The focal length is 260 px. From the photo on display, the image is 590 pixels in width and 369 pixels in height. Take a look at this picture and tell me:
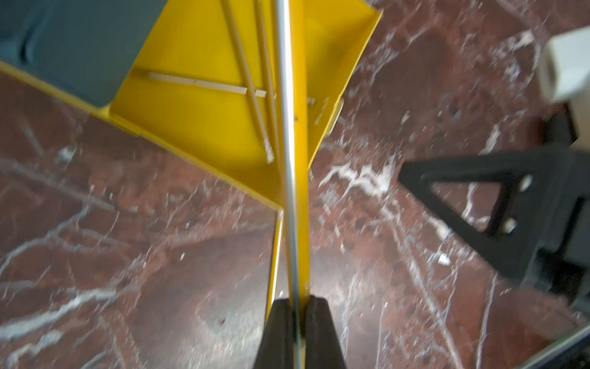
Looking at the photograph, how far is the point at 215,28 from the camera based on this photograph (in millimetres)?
246

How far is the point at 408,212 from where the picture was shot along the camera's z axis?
30.2 centimetres

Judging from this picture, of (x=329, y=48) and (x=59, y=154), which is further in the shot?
(x=329, y=48)

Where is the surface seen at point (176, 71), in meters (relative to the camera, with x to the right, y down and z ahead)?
(-0.108, -0.098, 0.239)

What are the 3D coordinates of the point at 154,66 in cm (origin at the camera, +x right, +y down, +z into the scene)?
(-12.6, -10.0, 23.4)

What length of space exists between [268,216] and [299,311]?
17.5 cm

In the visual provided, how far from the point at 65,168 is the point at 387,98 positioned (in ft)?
1.040

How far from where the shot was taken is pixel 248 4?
0.831 feet

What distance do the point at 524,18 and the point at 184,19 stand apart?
450mm

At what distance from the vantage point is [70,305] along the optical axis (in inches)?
8.79

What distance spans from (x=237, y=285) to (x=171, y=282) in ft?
0.188

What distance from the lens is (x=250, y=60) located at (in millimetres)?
255

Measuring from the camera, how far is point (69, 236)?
22.3 centimetres

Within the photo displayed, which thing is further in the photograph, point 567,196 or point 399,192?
point 399,192

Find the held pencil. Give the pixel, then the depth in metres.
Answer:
[292,174], 0.075 metres

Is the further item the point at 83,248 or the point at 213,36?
the point at 213,36

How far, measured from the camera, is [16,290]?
215 mm

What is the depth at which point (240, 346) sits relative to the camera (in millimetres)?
256
